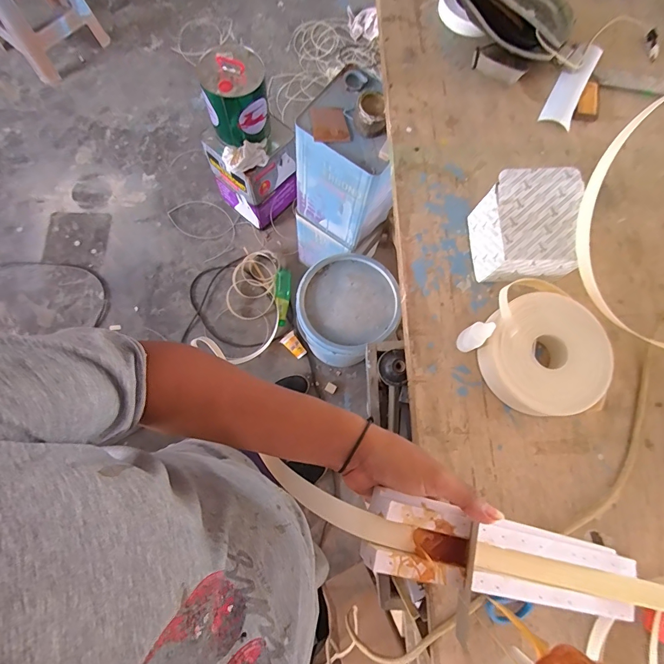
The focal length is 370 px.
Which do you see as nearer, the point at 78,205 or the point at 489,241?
the point at 489,241

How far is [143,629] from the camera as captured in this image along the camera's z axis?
184mm

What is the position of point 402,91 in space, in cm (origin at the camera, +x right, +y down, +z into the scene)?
(13.2, -44.9, 69.9)

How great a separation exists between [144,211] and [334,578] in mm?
1567

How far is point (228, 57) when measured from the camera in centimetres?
109.4

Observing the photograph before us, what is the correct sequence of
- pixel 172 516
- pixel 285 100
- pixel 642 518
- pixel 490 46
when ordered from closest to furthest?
pixel 172 516 < pixel 642 518 < pixel 490 46 < pixel 285 100

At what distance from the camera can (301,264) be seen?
1470 mm

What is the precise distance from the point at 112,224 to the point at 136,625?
65.98 inches

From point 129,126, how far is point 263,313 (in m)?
1.076

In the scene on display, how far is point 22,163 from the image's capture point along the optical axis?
1585mm

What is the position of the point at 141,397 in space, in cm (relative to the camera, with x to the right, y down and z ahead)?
(-16.0, 5.5, 31.4)

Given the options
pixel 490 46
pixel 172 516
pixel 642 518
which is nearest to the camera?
pixel 172 516

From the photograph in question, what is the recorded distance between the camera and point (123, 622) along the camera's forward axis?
7.02 inches

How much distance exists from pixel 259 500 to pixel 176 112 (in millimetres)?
1943

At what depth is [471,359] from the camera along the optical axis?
580mm

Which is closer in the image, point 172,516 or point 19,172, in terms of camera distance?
point 172,516

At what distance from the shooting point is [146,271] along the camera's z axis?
4.790 ft

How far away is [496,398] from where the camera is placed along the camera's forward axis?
565 mm

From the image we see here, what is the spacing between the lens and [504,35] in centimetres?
71.6

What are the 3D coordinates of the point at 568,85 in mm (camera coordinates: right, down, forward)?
(450, -470, 714)

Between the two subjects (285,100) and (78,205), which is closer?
(78,205)

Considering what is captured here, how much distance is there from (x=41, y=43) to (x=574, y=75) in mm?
2233

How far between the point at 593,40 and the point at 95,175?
68.53 inches
